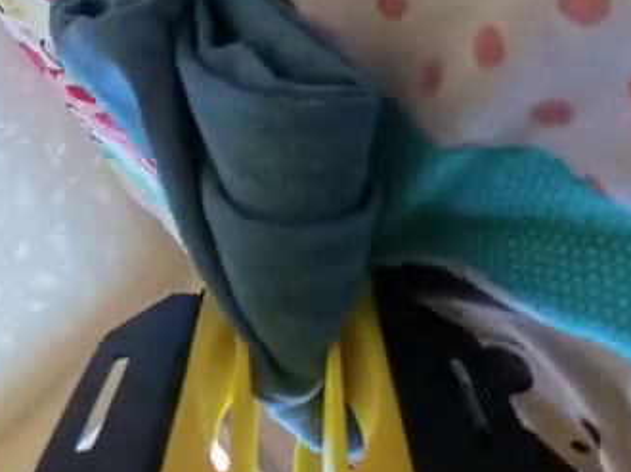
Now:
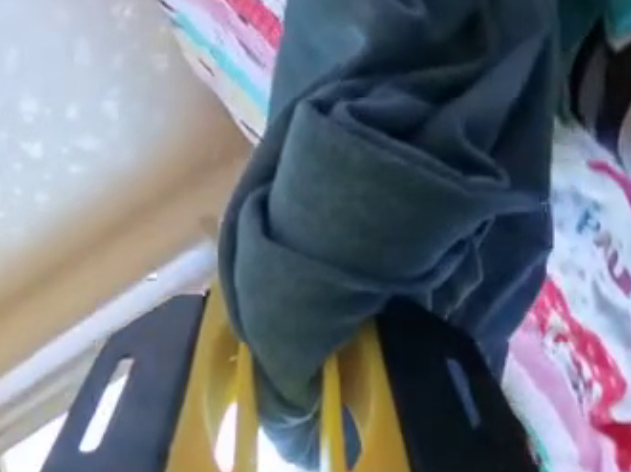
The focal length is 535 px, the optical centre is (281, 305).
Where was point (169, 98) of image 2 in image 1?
[116, 227]
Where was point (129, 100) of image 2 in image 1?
[76, 233]
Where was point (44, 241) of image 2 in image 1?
[16, 380]
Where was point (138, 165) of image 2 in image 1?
[96, 294]
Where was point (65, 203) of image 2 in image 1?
[31, 341]
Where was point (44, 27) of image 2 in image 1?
out of view
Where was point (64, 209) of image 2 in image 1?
[30, 346]
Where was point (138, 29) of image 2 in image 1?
[73, 163]
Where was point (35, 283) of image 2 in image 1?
[14, 422]
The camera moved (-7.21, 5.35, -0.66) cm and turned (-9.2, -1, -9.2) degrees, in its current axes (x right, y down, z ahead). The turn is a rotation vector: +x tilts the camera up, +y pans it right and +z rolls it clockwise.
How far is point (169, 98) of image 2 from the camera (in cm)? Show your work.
In image 1: (116, 227)
Lens distortion: too large to triangulate
Depth by eye ≈ 148.0 cm
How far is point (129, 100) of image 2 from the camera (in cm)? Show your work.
In image 1: (76, 233)
Lens distortion: too large to triangulate
Depth by eye ≈ 142.5 cm
